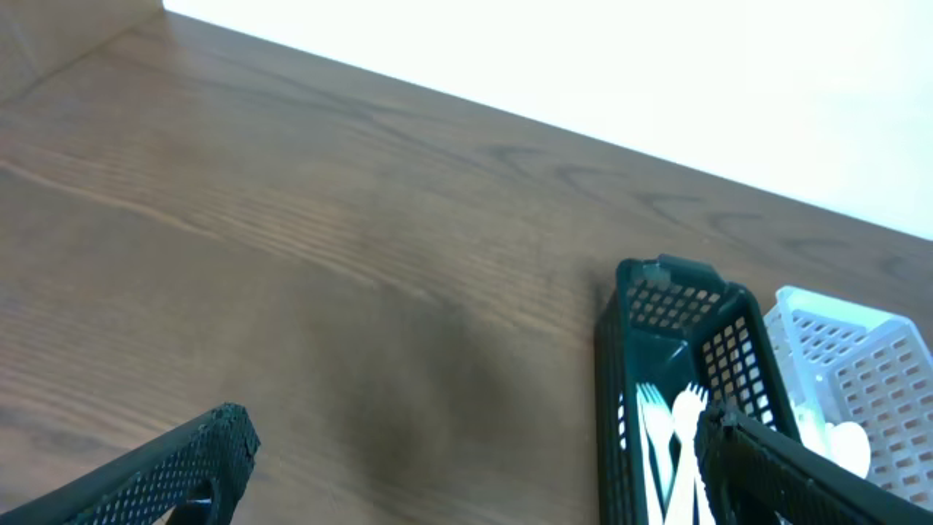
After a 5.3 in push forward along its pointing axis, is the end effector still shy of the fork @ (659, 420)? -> Yes.
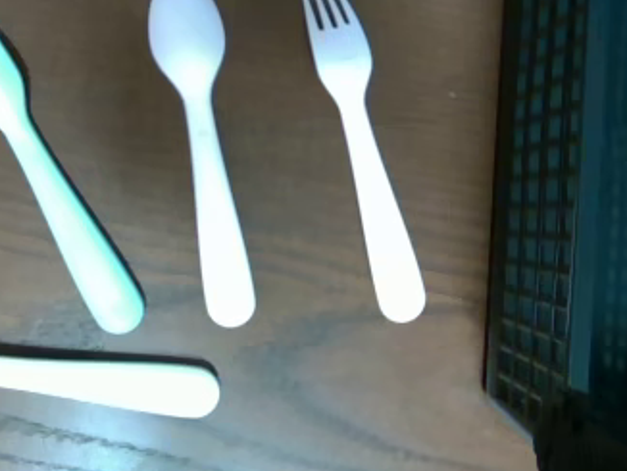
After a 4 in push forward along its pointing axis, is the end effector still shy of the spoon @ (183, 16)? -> Yes.
